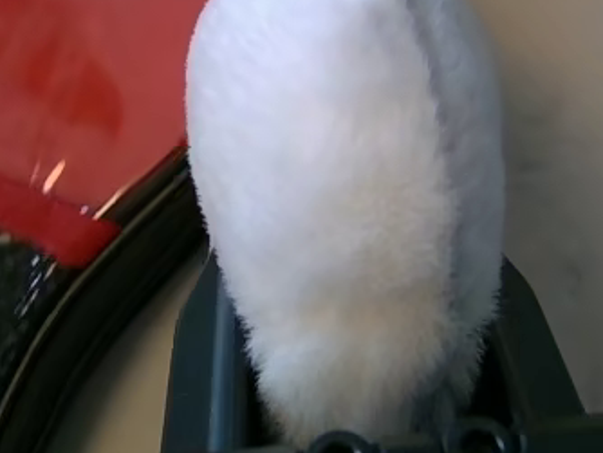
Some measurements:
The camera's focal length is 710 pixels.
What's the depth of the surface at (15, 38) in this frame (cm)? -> about 19.5 centimeters
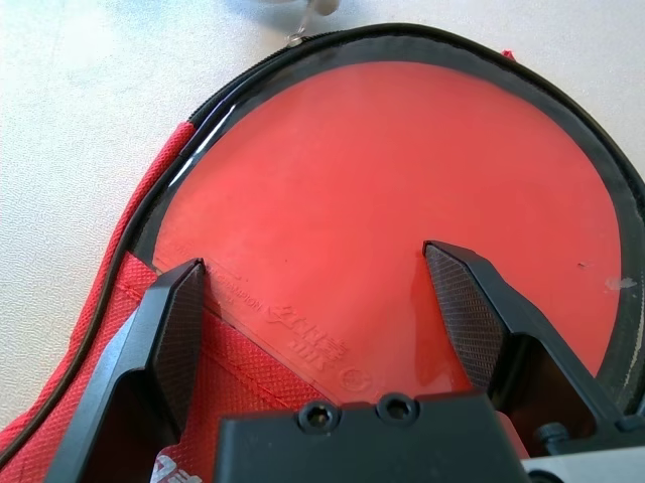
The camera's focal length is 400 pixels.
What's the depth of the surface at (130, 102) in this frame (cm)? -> about 16.1 centimeters
